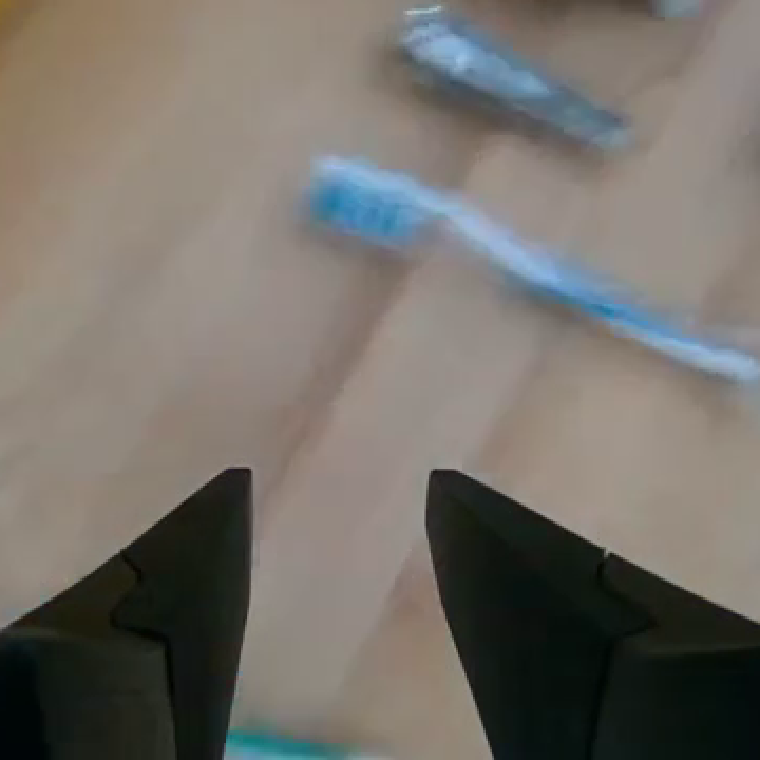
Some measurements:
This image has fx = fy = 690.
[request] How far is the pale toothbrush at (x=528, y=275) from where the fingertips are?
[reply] Roughly 13.5 cm
